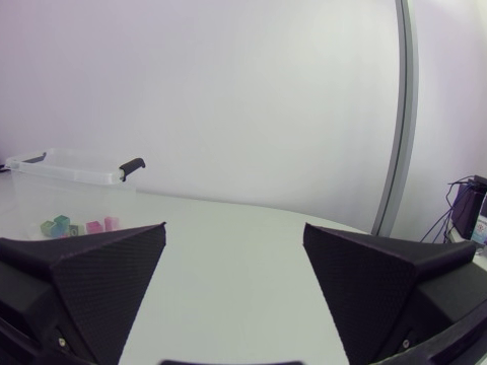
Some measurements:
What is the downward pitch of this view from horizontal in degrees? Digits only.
14
